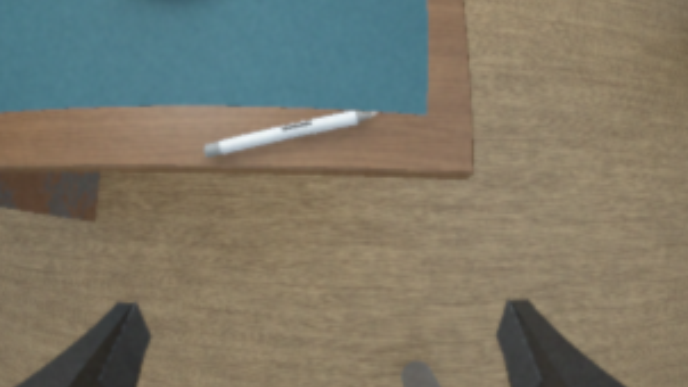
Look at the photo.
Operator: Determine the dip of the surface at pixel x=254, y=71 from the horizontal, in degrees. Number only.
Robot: 0
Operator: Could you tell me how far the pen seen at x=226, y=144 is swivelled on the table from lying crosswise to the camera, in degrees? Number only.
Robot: 12
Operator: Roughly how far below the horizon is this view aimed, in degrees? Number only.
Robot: 81
